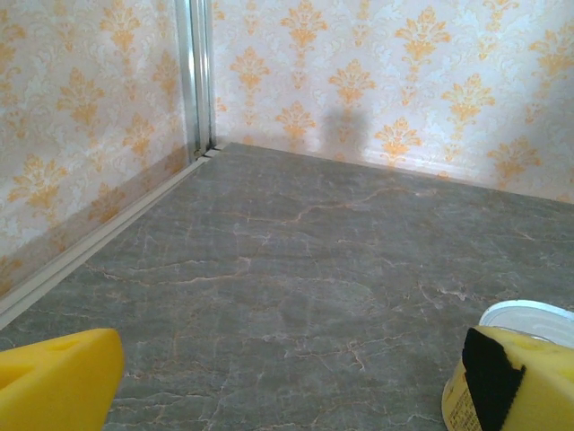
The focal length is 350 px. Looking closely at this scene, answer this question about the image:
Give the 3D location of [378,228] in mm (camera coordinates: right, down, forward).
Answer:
(95, 12, 351)

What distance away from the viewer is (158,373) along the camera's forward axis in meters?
0.208

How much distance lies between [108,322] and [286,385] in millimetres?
127

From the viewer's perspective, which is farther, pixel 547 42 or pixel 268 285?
pixel 547 42

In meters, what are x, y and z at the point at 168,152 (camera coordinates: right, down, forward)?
(-0.163, -0.091, 0.502)

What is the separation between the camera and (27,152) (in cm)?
30.7

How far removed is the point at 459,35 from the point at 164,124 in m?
0.379

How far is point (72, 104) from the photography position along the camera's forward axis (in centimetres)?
33.8

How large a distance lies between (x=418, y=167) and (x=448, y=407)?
34.5cm

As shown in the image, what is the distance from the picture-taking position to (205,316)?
24.6cm

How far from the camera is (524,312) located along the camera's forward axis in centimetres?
18.1

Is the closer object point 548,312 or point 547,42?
point 548,312

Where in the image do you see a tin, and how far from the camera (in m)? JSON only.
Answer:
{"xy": [529, 316], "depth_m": 0.179}

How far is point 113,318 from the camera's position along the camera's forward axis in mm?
240

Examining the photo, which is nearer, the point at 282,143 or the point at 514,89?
the point at 514,89

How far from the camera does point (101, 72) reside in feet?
1.189

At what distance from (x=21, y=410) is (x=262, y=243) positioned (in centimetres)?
25.7

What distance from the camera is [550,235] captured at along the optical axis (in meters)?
0.358
